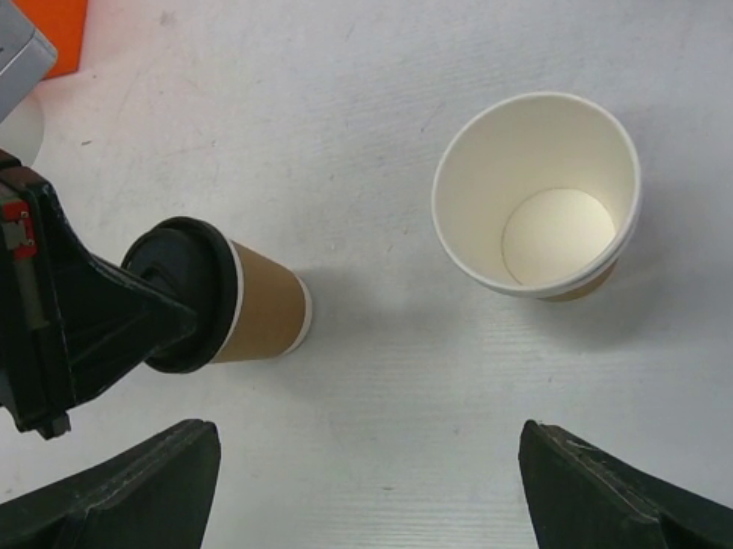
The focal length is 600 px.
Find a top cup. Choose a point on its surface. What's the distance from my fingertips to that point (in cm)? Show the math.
Where the fingertips would meet: at (357, 408), depth ≈ 14.9 cm
Top cup: at (539, 177), depth ≈ 31.8 cm
Forward = object depth − fingertip depth = 31.8 − 14.9 = 16.9 cm
Right of the fingertips ≈ 9.4 cm
Down from the fingertips ≈ -10.2 cm
Distance = √(forward² + right² + down²) = √(16.9² + 9.4² + (-10.2)²) = 21.9 cm
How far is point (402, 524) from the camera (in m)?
0.368
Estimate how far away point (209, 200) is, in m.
0.461
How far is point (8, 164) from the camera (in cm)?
21.4
